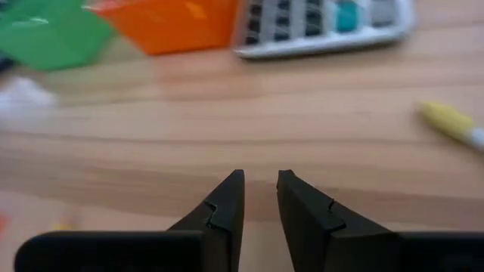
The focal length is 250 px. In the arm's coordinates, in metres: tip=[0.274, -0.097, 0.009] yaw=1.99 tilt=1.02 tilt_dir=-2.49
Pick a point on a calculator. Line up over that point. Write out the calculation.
Calculator: pixel (288, 27)
Spot straight below the gripper: (275, 197)
Gap right in the picture ≈ 0.023 m
Gap up in the picture ≈ 0.120 m
Picture right, in the arm's axes = (cos(yaw), sin(yaw)) = (cos(1.99), sin(1.99)) = (-0.407, 0.913)
Picture up, in the arm's axes = (-sin(yaw), cos(yaw)) = (-0.913, -0.407)
Move = gap right × picture right + gap up × picture up = 0.023 × (-0.407, 0.913) + 0.120 × (-0.913, -0.407) = (-0.119, -0.028) m
Goal = tip + move = (0.274, -0.097) + (-0.119, -0.028) = (0.155, -0.125) m
Distance to move = √((-0.119)² + (-0.028)²) = 0.122 m
Lined up to begin with (within 0.02 m)? 0.122 ≥ 0.02, so no
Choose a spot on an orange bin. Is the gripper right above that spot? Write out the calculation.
Orange bin: pixel (169, 26)
Spot straight below the gripper: (275, 197)
Gap right in the picture ≈ -0.067 m
Gap up in the picture ≈ 0.138 m
Picture right, in the arm's axes = (cos(yaw), sin(yaw)) = (cos(1.99), sin(1.99)) = (-0.407, 0.913)
Picture up, in the arm's axes = (-sin(yaw), cos(yaw)) = (-0.913, -0.407)
Move = gap right × picture right + gap up × picture up = -0.067 × (-0.407, 0.913) + 0.138 × (-0.913, -0.407) = (-0.099, -0.117) m
Goal = tip + move = (0.274, -0.097) + (-0.099, -0.117) = (0.175, -0.214) m
Distance to move = √((-0.099)² + (-0.117)²) = 0.153 m
Lined up (within 0.02 m)? 0.153 ≥ 0.02, so no
